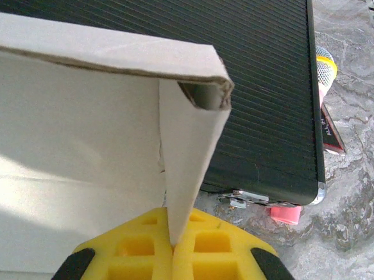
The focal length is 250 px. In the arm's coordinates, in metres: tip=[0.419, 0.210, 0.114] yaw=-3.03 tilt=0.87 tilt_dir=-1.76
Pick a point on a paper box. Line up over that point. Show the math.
Paper box: pixel (60, 133)
Spot straight below the gripper: (151, 222)
Gap right in the image ≈ -0.047 m
Gap up in the image ≈ 0.041 m
Image right, in the arm's axes = (cos(yaw), sin(yaw)) = (cos(-3.03), sin(-3.03)) = (-0.994, -0.111)
Image up, in the arm's axes = (-sin(yaw), cos(yaw)) = (0.111, -0.994)
Move = gap right × image right + gap up × image up = -0.047 × (-0.994, -0.111) + 0.041 × (0.111, -0.994) = (0.051, -0.036) m
New position = tip + move = (0.419, 0.210) + (0.051, -0.036) = (0.470, 0.174) m
Distance to move = √(0.051² + (-0.036)²) = 0.062 m
Lined up already (within 0.02 m)? 0.062 ≥ 0.02, so no
